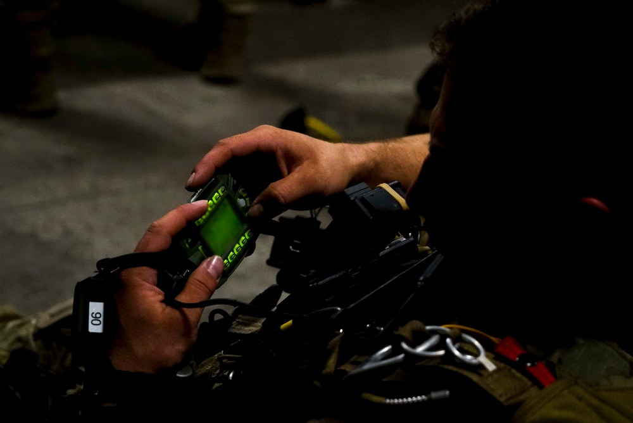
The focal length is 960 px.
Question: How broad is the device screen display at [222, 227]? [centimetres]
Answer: 3.9 cm

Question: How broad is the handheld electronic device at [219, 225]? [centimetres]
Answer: 6.7 cm

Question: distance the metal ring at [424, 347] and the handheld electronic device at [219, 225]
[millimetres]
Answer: 259 mm

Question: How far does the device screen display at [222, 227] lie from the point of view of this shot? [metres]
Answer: 0.973 m

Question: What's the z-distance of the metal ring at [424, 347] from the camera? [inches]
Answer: 32.5 in

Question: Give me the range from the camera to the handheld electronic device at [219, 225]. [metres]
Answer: 0.968 m

